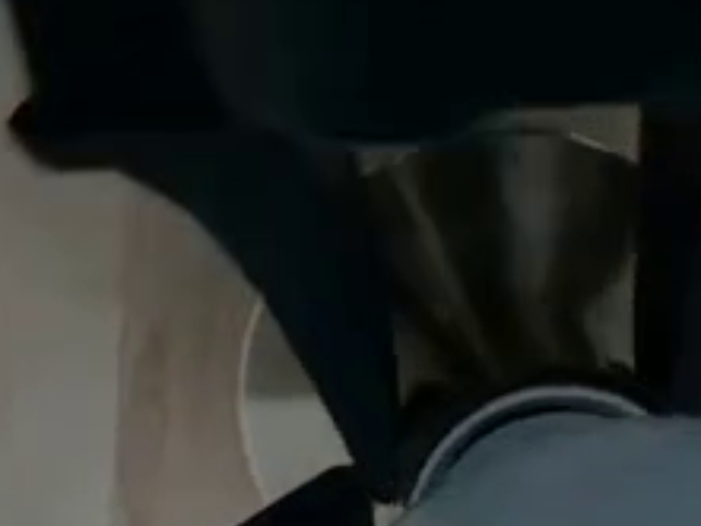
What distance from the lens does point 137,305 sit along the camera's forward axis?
0.647 feet

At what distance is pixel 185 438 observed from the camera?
7.85 inches

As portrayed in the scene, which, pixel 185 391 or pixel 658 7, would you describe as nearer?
pixel 658 7

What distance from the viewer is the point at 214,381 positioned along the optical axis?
0.649 feet

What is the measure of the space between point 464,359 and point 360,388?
2.2 cm

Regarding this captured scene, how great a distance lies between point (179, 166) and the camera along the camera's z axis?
109 mm

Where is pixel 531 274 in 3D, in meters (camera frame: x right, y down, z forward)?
(0.026, 0.002, 0.146)

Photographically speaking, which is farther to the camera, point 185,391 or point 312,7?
point 185,391

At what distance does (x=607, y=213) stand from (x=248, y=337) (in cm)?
7.4

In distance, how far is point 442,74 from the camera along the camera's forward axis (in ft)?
0.16

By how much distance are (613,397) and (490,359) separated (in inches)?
0.80

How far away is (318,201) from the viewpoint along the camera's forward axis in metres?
0.11

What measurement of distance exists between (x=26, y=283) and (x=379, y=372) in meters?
0.10

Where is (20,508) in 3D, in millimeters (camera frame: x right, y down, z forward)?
(-60, 46, 203)

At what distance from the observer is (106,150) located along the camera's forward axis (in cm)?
10.6

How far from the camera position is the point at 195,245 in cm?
19.5

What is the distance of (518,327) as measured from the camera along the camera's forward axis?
14.3 cm

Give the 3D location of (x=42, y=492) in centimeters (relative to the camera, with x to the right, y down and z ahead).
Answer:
(-5.6, 4.3, 20.3)

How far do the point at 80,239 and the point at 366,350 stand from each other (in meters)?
0.09

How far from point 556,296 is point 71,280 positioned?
0.308ft

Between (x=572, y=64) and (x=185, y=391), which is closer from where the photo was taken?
(x=572, y=64)
